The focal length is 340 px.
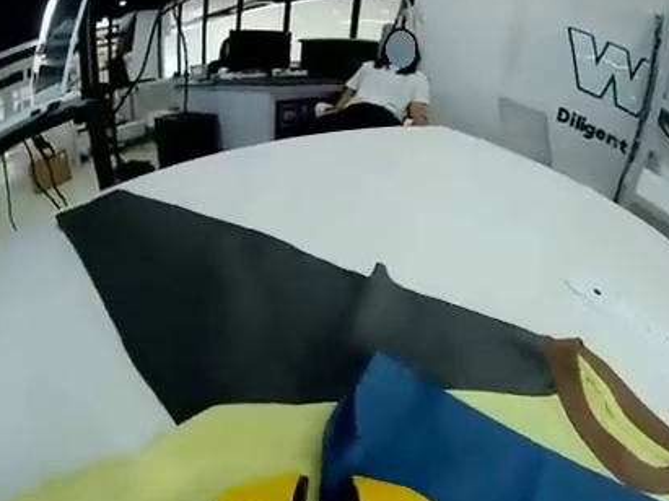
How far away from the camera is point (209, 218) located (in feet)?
0.893

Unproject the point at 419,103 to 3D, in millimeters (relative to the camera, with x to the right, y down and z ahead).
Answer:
(491, -882, 1852)

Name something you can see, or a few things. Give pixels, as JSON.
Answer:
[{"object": "brown ribbed collar", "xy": [622, 426]}]

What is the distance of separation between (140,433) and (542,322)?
0.244 m

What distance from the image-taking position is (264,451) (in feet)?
0.362

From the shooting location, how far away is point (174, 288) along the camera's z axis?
0.191 m

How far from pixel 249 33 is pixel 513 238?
102.28 inches

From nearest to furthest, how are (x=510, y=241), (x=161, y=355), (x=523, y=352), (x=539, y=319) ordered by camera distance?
(x=161, y=355)
(x=523, y=352)
(x=539, y=319)
(x=510, y=241)

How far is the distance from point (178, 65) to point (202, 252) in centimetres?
575.8

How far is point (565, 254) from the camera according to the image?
0.994 feet

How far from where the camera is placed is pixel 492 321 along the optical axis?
0.191 metres

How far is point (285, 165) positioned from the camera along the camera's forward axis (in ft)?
1.358

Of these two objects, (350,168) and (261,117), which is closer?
(350,168)

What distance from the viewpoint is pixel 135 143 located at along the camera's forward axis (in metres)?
3.476

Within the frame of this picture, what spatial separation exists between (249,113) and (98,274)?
6.253ft

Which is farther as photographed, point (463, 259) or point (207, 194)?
point (207, 194)

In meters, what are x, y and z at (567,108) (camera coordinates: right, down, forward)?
(1.533, -1.046, 1.778)

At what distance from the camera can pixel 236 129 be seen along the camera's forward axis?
2.002 meters
